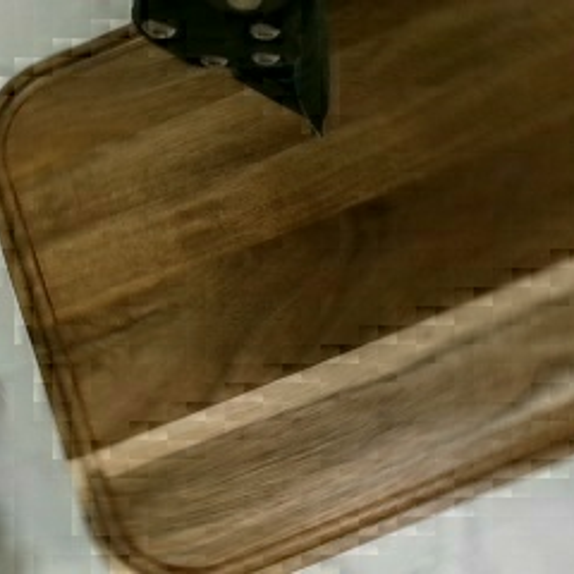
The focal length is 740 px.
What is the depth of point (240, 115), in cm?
41.7
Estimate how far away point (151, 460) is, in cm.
37.3
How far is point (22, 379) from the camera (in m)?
0.399
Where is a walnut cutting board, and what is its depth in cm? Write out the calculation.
Position in the image: (357, 316)
Edge pixels: (335, 57), (478, 488)
Span in the image = sqrt((478 - 335)^2 + (488 - 57)^2) = 454 px
Actual span: about 25.0 cm
Distance from the camera = focal length * actual span / span in the image = 740 * 25.0 / 454 = 40.7 cm
